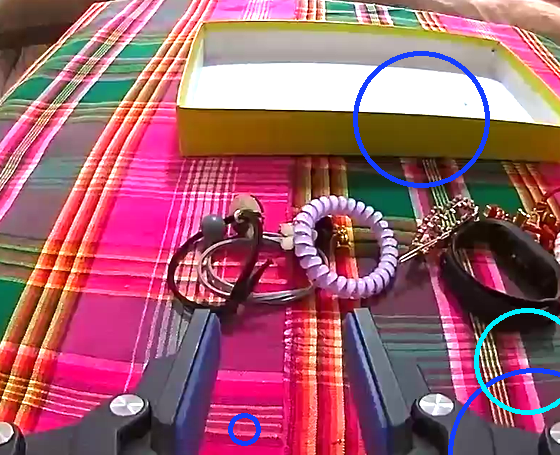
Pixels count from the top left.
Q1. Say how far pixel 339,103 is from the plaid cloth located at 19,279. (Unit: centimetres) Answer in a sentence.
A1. That's roughly 24.0cm.

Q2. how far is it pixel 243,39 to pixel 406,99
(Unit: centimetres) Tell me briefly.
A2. Just about 14.6cm.

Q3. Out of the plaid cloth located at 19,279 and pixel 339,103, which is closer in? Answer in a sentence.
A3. The nearer one is the plaid cloth located at 19,279.

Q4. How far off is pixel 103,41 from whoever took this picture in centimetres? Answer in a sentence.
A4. It's about 38.2cm away.

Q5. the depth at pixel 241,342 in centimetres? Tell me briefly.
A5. Approximately 17.8cm.

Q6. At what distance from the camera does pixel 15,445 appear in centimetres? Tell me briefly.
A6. Somewhere near 6.3cm.

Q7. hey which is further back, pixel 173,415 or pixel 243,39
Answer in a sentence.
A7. Pixel 243,39 is the farther one.

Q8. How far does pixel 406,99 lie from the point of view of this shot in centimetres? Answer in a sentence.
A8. That's 32.0cm.

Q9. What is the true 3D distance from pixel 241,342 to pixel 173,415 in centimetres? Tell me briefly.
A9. Estimated: 10.3cm.

